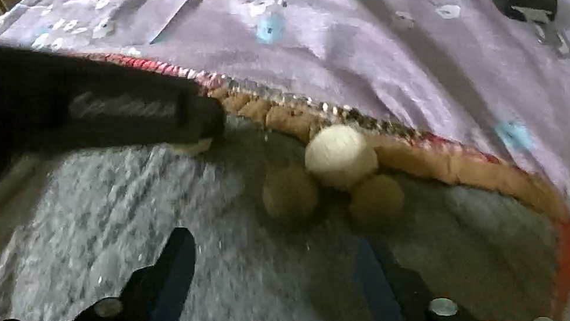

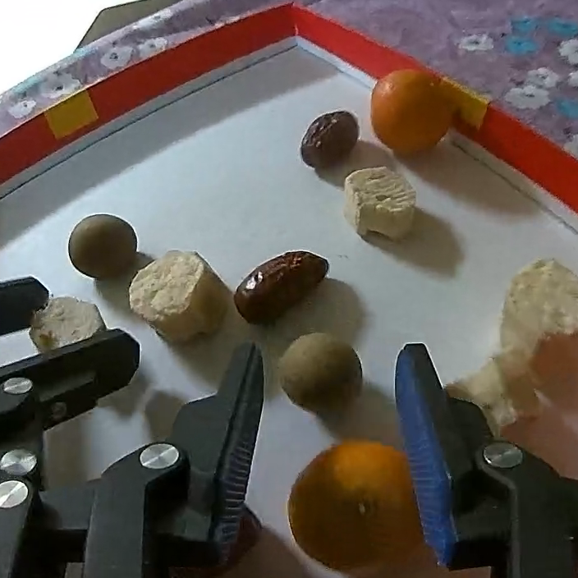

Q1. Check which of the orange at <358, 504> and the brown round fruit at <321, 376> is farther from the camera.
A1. The brown round fruit

